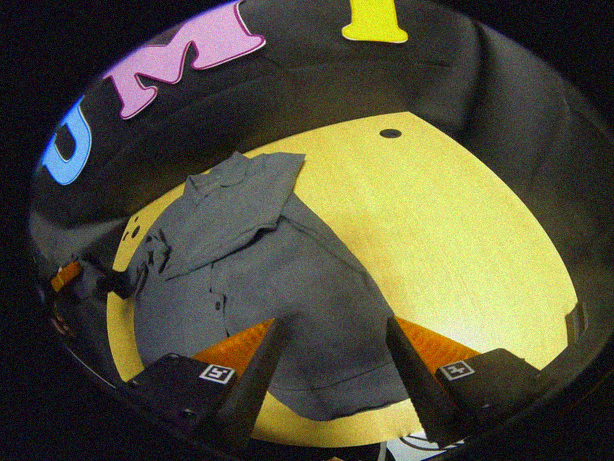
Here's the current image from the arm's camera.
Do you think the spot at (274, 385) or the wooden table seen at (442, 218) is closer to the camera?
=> the spot at (274, 385)
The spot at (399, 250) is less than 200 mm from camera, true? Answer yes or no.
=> no
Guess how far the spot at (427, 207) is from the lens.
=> roughly 270 mm
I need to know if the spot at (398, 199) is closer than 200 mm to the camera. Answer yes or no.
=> no
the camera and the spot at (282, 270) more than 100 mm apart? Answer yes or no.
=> yes
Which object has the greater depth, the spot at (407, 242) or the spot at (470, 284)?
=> the spot at (407, 242)
